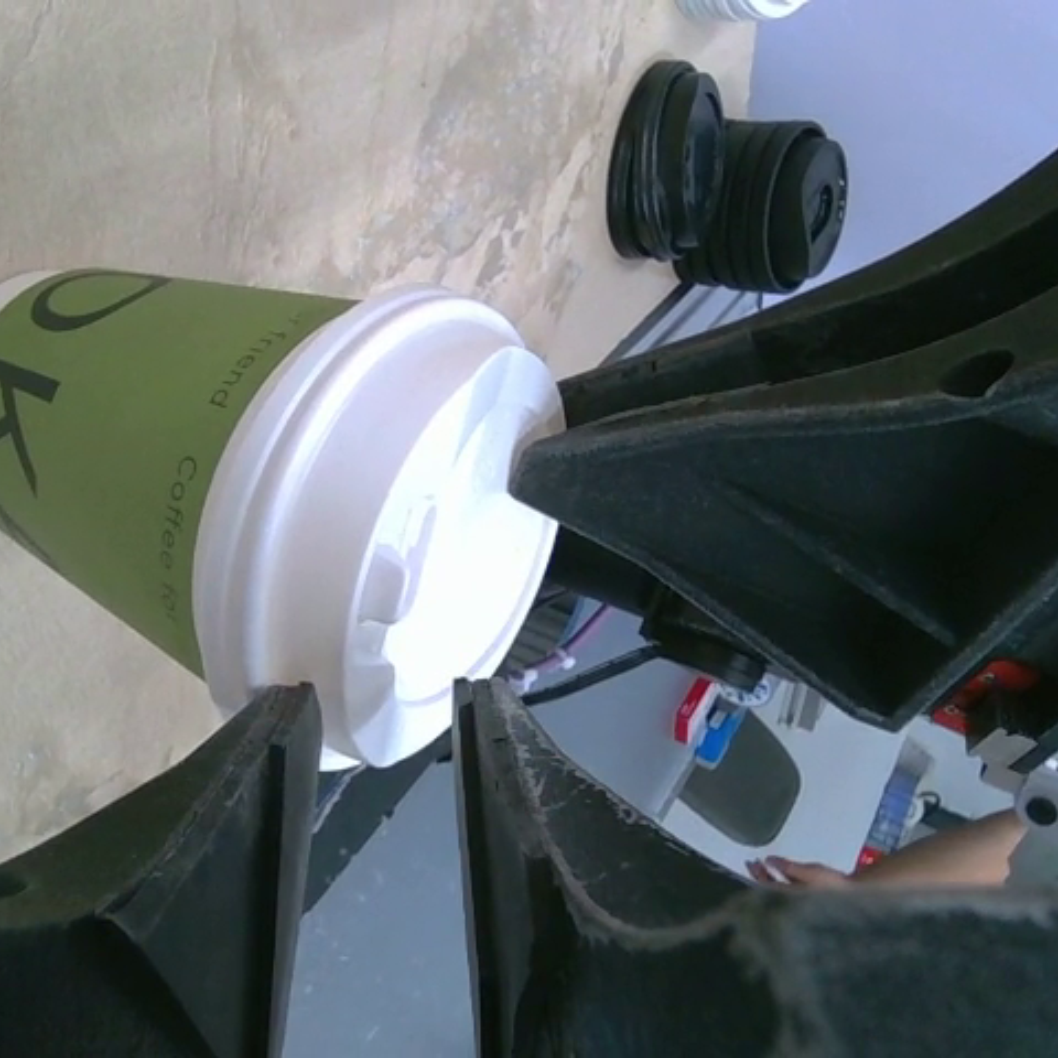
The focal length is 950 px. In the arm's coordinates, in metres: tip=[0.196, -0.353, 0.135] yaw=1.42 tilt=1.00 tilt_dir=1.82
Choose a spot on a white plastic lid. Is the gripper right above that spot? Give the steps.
White plastic lid: at (373, 552)
Spot straight below the gripper: (61, 551)
Error right in the image: about 0.001 m
Error up in the image: about 0.024 m
Image right, in the arm's axes = (cos(yaw), sin(yaw)) = (cos(1.42), sin(1.42)) = (0.150, 0.989)
Image up, in the arm's axes = (-sin(yaw), cos(yaw)) = (-0.989, 0.150)
Move = error right * image right + error up * image up = 0.001 * (0.150, 0.989) + 0.024 * (-0.989, 0.150) = (-0.024, 0.005) m
Goal = tip + move = (0.196, -0.353) + (-0.024, 0.005) = (0.172, -0.348) m
Length of the move = sqrt((-0.024)^2 + 0.005^2) = 0.025 m
Lined up (within 0.02 m)? 0.025 >= 0.02, so no
